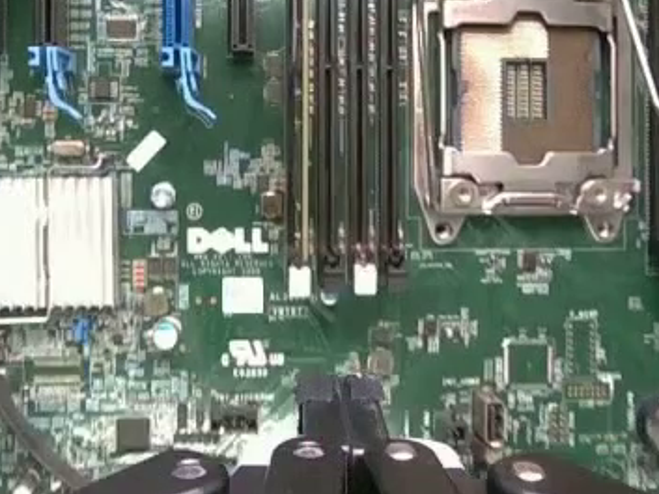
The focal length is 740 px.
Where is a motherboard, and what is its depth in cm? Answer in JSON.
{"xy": [378, 71], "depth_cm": 24.5}
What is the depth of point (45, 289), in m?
0.232
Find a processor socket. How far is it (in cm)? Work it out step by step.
Pixel: (523, 68)
Edges: (414, 92), (632, 86)
Size in pixels = sqrt((632 - 414)^2 + (92 - 86)^2) = 218 px
Real size ≈ 7.6 cm
Depth = focal length * real size / size in pixels = 740 * 7.6 / 218 = 25.8 cm
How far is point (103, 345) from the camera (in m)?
0.238
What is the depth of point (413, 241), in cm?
24.6
